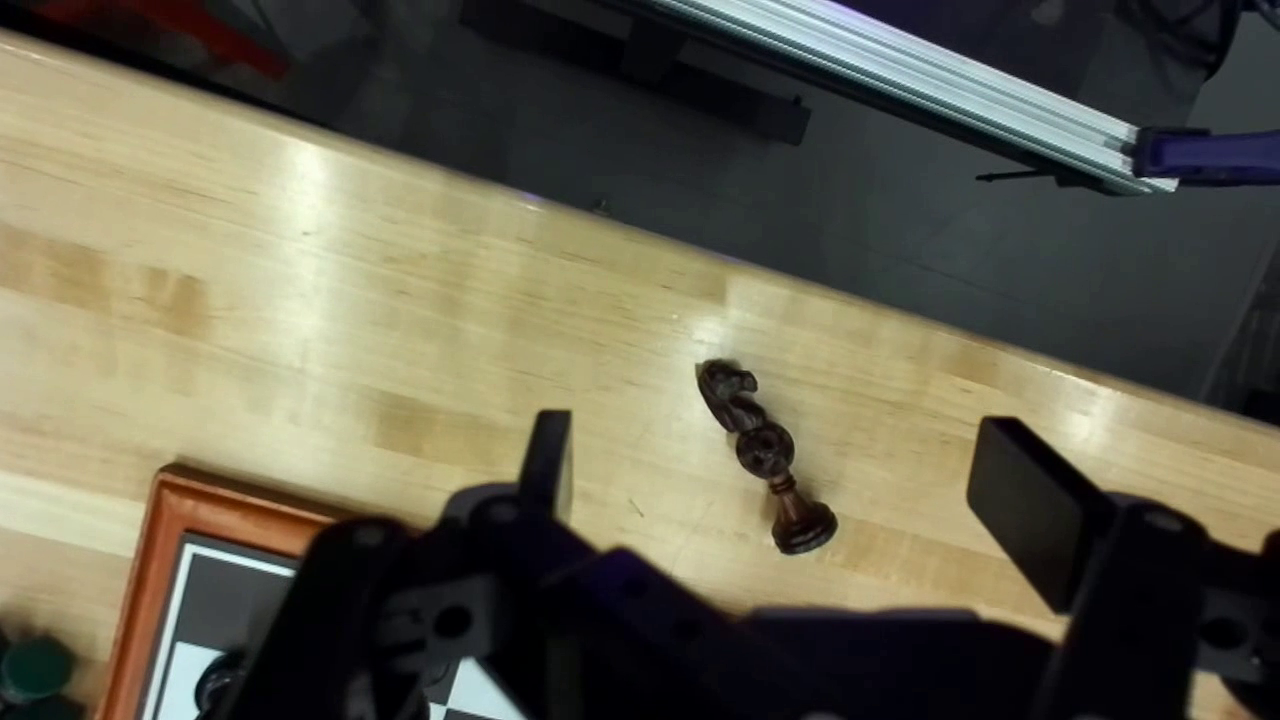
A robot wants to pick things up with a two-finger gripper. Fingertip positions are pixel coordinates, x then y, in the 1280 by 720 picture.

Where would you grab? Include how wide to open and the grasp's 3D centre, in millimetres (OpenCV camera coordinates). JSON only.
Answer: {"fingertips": [[716, 470], [807, 425]], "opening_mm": 46, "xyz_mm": [55, 40, 336]}

